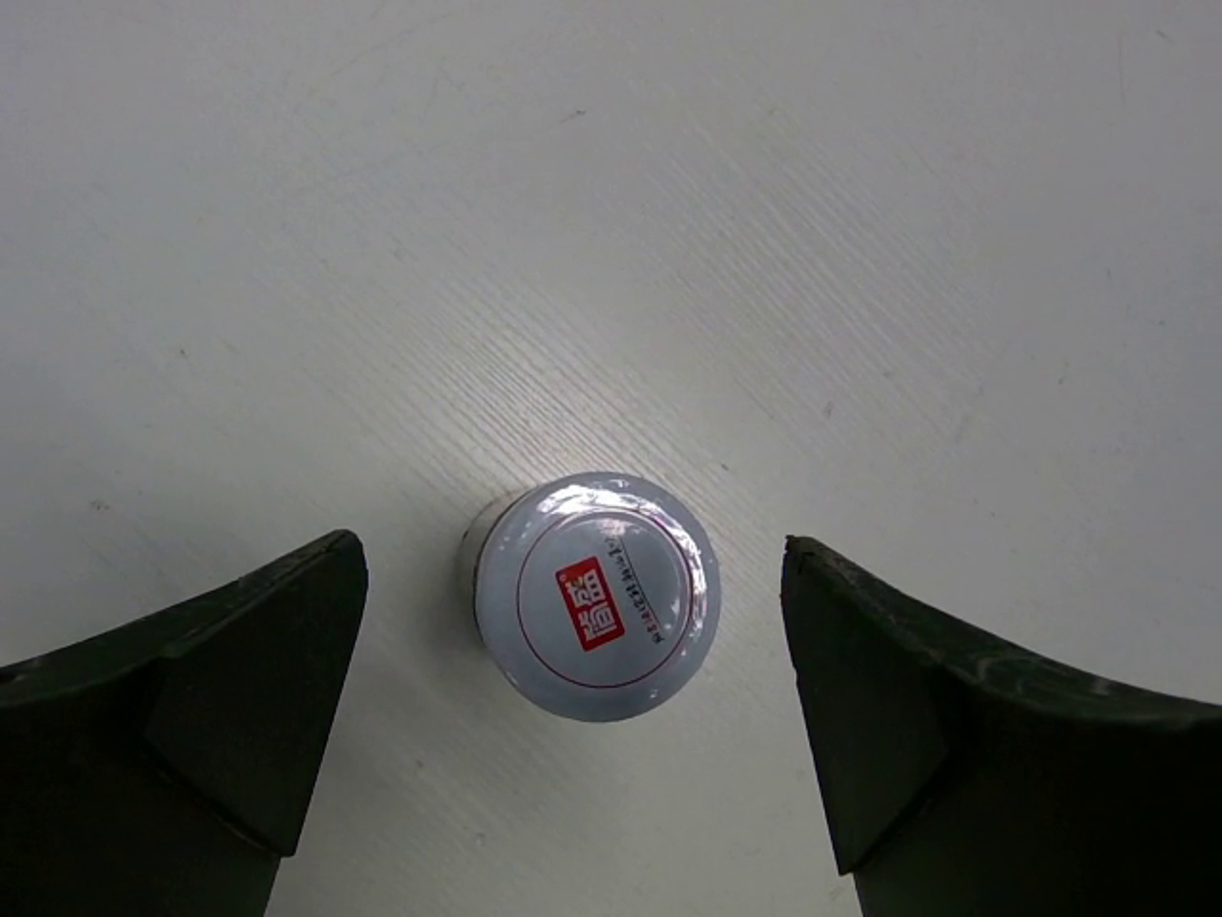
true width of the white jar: 0.060 m
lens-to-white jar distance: 0.179 m
